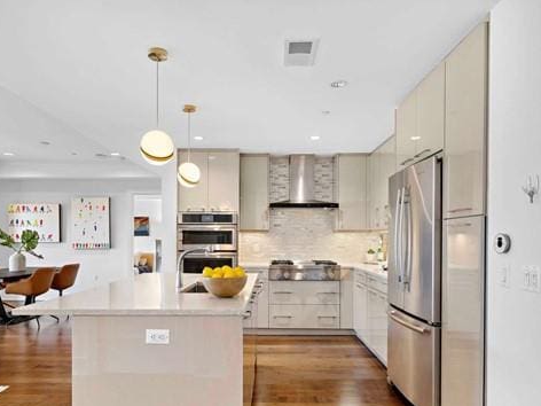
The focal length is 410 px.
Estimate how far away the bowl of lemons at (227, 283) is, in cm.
220.9
